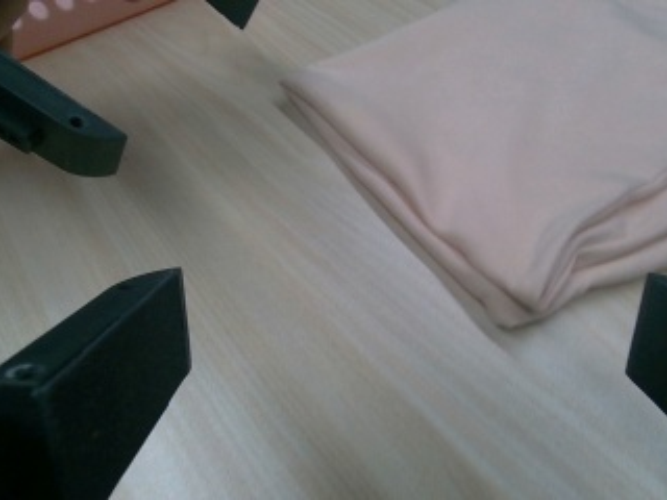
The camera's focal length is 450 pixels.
<question>Is the spot at (422, 21) further back in the scene than the spot at (299, 382)?</question>
<answer>Yes.</answer>
<question>Given 40 cm, is the spot at (630, 286) nearer the camera than that?</question>
<answer>Yes.</answer>
<question>Which object, the spot at (449, 265) or the spot at (484, 63), has more distance to the camera?</question>
<answer>My answer is the spot at (484, 63).</answer>
<question>The spot at (630, 286) from the spot at (588, 34), distance?</question>
<answer>I get 17.2 cm.</answer>
<question>Now find how far the spot at (422, 21) is from the spot at (449, 265).</question>
<answer>Around 17.9 cm, point to point.</answer>
<question>What's the distance from my viewpoint to the spot at (588, 34)?</question>
<answer>Around 25.3 cm.</answer>
<question>Work out how far the spot at (626, 23) is from the camera's viewpoint.</question>
<answer>Maybe 25.6 cm.</answer>
<question>Give the 3D distance separating the spot at (626, 23) and the spot at (299, 382).</question>
<answer>That's roughly 27.7 cm.</answer>
